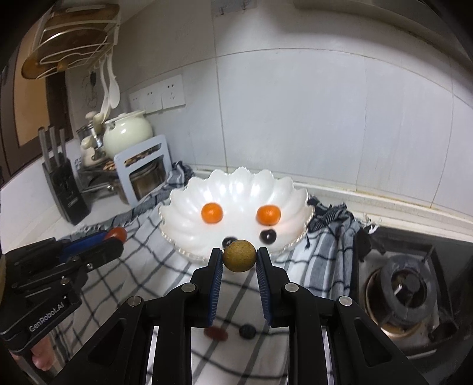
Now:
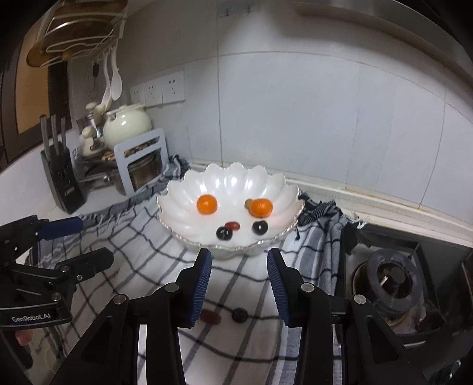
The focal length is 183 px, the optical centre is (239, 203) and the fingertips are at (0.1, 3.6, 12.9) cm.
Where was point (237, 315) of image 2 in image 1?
[245, 331]
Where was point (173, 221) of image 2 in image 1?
[177, 232]
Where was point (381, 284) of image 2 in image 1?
[395, 293]
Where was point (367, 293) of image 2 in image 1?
[379, 305]
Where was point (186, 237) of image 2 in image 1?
[189, 251]
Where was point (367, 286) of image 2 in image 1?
[380, 297]
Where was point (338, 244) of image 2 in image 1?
[351, 252]
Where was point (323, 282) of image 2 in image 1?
[335, 294]
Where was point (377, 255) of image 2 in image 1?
[391, 262]
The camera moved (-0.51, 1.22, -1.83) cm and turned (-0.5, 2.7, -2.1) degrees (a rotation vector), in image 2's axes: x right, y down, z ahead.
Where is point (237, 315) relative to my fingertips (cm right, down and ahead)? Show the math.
Same point in image 1: (245, 331)
Lens distortion: too large to triangulate
Depth by eye ≈ 20.6 cm
Right of the camera ≈ -0.3 cm
Down from the camera ≈ 14.6 cm
Offset = (right, down, depth) - fingertips = (-0.3, 14.6, 20.6) - (0.1, 3.6, 12.9) = (-0.4, 11.0, 7.7) cm
Would closing now pinch that exact spot? no
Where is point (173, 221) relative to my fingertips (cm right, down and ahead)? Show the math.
Same point in image 1: (177, 232)
Lens distortion: small
Without the rotation = (177, 232) rotated by (0.5, -2.7, 2.1) degrees = (166, 228)
Disparity in x = 166 - 173 = -7 px, too small to triangulate
Depth by eye ≈ 32.6 cm
Right of the camera ≈ -12.4 cm
Down from the camera ≈ 3.5 cm
Offset = (right, down, depth) - fingertips = (-12.4, 3.5, 32.6) - (0.1, 3.6, 12.9) = (-12.5, -0.1, 19.7) cm
Would closing now pinch that exact spot? no
